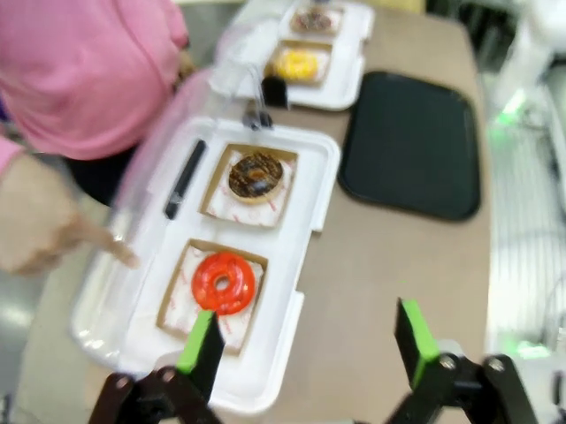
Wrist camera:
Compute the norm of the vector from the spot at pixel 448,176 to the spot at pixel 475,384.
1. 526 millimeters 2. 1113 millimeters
1. 526 millimeters

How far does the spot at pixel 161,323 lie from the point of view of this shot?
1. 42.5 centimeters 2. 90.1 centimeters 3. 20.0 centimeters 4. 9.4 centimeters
1. 42.5 centimeters

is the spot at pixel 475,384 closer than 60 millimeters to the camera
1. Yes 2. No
2. No

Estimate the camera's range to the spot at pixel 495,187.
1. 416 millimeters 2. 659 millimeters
2. 659 millimeters

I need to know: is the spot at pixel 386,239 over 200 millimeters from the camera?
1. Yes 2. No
1. Yes

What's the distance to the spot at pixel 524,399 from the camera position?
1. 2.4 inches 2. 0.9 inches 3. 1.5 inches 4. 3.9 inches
1. 2.4 inches

